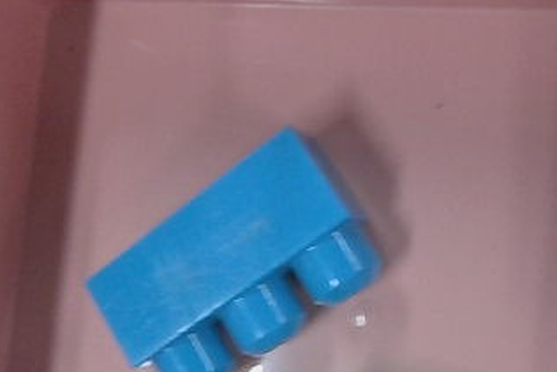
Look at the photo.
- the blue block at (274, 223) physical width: 2.3 in
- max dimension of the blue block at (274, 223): 3.8 in
